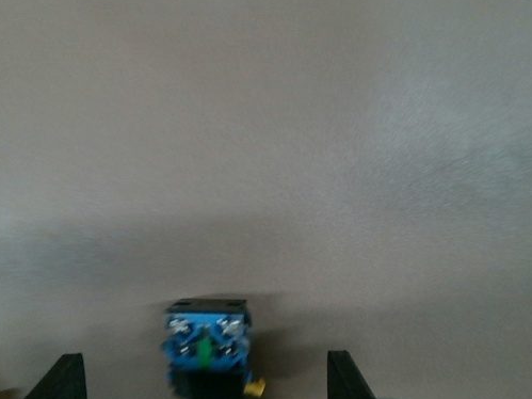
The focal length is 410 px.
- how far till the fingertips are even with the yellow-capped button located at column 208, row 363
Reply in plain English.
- Along the gripper's pointing direction, the yellow-capped button located at column 208, row 363 lies ahead of the fingertips by 0.9 centimeters.
